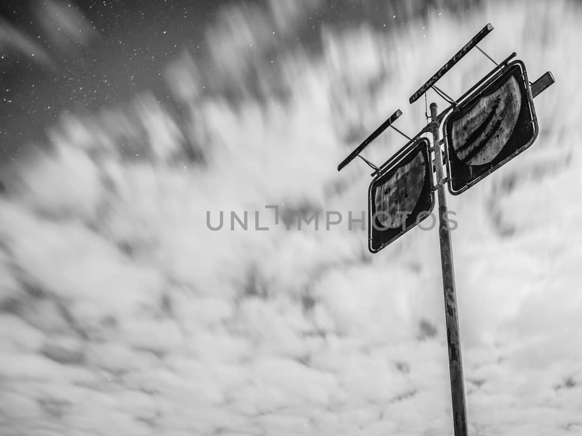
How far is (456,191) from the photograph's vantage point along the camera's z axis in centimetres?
331

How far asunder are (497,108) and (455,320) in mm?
2061

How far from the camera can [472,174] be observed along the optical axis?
10.6 feet

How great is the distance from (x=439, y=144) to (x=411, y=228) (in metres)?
1.01

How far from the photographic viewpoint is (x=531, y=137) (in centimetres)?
276

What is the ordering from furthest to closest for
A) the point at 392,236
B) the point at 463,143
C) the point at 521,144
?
the point at 392,236 → the point at 463,143 → the point at 521,144

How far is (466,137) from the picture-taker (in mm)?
3359

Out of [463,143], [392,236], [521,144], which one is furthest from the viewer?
[392,236]

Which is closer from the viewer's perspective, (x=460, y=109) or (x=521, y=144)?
(x=521, y=144)

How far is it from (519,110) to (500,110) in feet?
0.61

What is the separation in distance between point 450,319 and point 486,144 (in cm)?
172

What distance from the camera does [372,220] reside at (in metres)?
4.37

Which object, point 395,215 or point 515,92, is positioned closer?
point 515,92

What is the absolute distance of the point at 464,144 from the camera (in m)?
3.35

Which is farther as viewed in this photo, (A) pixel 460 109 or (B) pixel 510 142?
(A) pixel 460 109

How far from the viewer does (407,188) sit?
401cm

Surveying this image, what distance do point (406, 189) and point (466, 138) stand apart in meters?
0.92

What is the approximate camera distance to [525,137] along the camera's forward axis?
2811 millimetres

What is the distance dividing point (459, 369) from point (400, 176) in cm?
233

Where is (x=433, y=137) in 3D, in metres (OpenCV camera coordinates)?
(1.65, -0.93, 3.79)

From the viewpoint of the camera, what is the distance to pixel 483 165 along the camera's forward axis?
312cm

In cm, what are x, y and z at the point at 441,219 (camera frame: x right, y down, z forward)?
(153, 1, 334)

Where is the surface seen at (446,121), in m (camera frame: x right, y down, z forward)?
(1.73, -1.08, 3.64)
